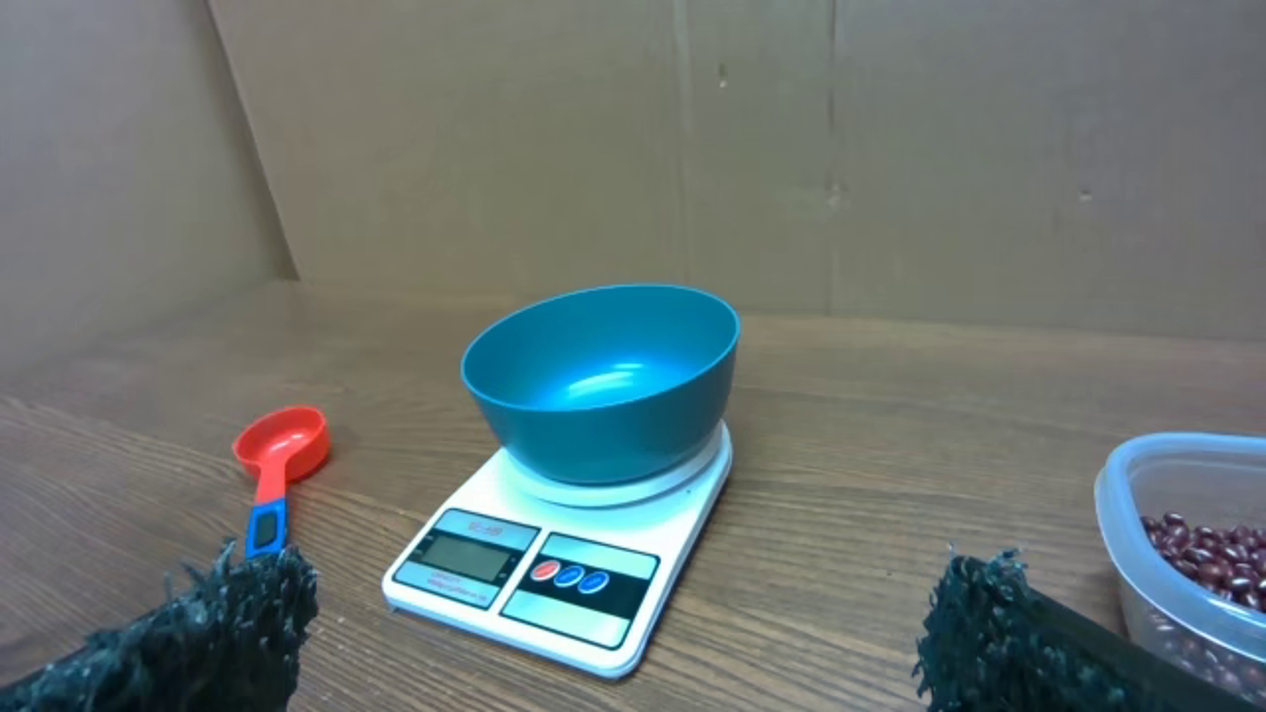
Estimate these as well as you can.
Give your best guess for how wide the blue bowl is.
0.154 m
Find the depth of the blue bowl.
0.467 m
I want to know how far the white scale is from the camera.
0.341 m
